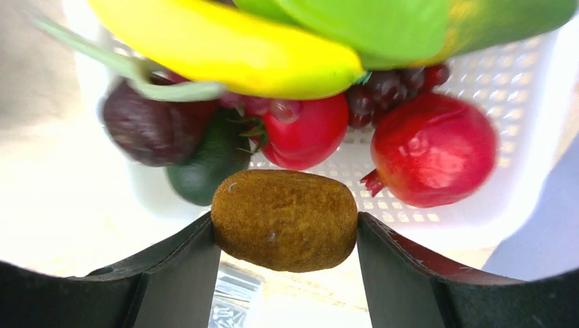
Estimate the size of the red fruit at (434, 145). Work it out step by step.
Real size ≈ 7.1 cm
Endpoints: (419, 206), (447, 96)
Size in pixels = √((447 − 419)² + (206 − 96)²) = 114 px
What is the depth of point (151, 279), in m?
0.068
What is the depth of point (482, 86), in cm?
20.3
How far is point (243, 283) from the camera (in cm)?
31.8
